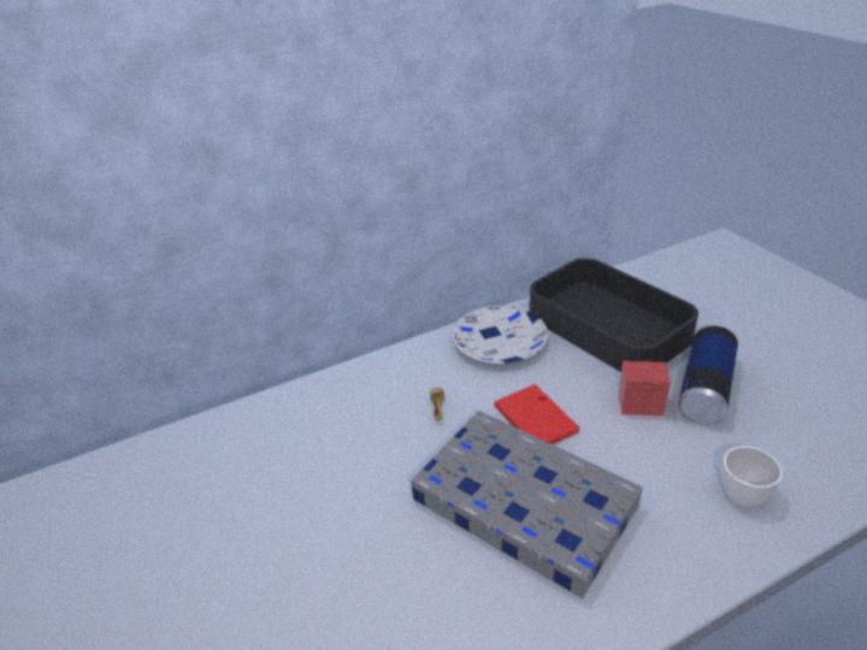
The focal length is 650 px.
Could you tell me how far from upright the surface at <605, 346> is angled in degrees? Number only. 0
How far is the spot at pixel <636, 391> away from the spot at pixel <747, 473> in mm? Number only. 141
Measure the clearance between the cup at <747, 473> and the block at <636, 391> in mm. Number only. 99
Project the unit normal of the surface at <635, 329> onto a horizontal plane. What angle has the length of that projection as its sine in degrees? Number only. 0
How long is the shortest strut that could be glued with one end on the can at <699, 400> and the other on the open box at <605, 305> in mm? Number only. 9
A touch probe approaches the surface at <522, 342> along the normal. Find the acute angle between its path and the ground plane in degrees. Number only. 90
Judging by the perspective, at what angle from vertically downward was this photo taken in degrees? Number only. 54
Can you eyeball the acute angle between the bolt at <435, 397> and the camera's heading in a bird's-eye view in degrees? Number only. 1
